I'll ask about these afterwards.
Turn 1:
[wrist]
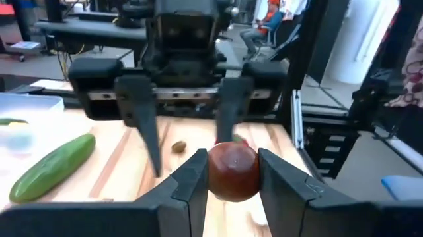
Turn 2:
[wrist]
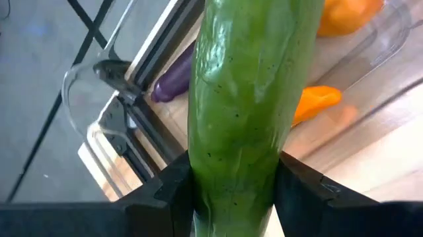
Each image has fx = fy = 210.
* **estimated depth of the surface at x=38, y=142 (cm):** 207.8
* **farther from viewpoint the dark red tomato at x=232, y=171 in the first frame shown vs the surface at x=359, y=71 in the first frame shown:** surface at x=359, y=71 in the first frame shown
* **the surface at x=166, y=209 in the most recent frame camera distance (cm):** 5.8
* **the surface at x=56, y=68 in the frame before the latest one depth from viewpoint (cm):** 309.7
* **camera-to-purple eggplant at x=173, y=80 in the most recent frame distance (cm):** 21.8
